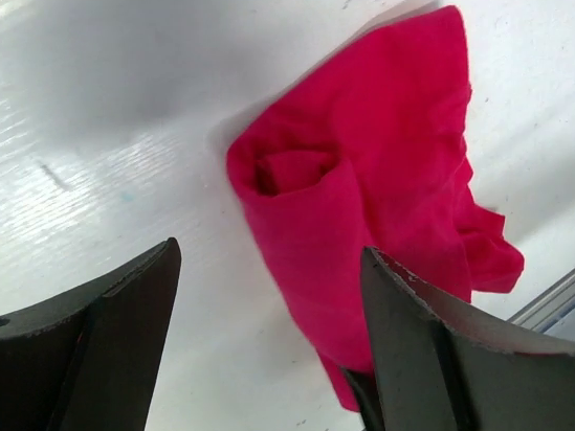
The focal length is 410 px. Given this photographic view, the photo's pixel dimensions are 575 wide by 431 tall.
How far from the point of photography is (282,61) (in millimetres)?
202

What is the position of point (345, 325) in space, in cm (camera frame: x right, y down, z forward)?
(3.5, 6.7, 25.1)

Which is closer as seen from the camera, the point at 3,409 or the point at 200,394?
the point at 3,409

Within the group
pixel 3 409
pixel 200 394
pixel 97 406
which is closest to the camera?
pixel 3 409

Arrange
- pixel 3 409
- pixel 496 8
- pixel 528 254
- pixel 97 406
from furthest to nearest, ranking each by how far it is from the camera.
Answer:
1. pixel 528 254
2. pixel 496 8
3. pixel 97 406
4. pixel 3 409

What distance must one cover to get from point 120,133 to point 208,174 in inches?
1.89

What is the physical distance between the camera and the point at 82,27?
0.523 ft

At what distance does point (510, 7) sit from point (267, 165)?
185 millimetres

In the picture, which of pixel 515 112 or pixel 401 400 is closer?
pixel 401 400

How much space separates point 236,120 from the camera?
20.7cm

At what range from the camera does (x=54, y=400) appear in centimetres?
7.2

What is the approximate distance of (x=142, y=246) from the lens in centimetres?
21.7

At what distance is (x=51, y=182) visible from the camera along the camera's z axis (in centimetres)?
18.2

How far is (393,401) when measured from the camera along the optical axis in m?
0.106

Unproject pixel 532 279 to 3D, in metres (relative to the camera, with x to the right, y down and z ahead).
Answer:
(0.261, 0.069, 0.437)

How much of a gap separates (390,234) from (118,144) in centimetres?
17.8

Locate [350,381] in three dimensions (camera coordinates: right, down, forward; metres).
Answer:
(0.042, 0.110, 0.275)

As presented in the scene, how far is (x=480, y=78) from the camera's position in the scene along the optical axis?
0.875 feet

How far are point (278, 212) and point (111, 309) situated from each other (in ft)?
0.411

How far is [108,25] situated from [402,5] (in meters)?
0.150

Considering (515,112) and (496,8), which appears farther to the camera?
(515,112)

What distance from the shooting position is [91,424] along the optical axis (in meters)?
0.085

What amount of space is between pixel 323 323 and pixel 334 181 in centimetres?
9.1
